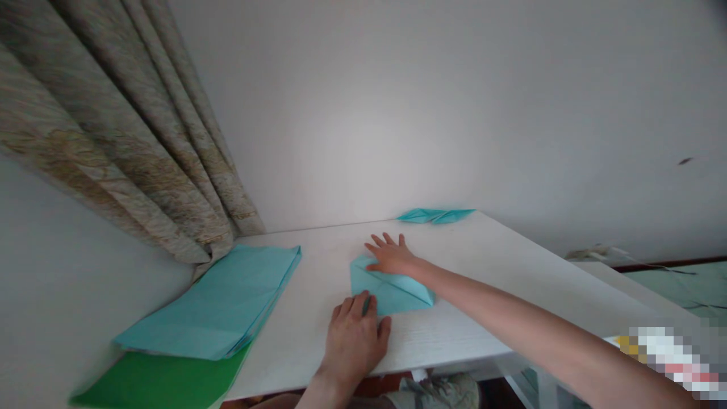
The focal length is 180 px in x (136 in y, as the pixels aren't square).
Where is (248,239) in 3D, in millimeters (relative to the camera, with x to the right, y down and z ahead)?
(-378, 184, 604)

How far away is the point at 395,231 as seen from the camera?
0.58 metres

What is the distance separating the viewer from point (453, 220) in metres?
0.61

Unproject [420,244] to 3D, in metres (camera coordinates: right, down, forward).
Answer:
(0.179, 0.173, 0.507)

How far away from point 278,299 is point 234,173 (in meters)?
0.42

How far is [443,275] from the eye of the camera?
316 millimetres

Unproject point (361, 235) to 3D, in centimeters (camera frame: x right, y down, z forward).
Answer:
(1.1, 16.1, 59.4)

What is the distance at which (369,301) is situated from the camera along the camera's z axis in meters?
0.34

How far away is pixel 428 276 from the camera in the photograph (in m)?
0.33

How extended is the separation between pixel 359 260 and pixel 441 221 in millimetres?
344

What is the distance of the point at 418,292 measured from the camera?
1.160ft

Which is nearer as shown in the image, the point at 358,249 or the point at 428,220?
the point at 358,249

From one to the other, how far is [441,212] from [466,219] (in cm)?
8.3

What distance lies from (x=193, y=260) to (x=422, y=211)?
0.69 meters

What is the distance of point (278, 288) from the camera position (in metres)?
0.40

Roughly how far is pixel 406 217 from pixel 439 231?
0.424 ft

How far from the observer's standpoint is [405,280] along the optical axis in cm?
38.2

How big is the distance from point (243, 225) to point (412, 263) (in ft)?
1.79

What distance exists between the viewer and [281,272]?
17.15 inches
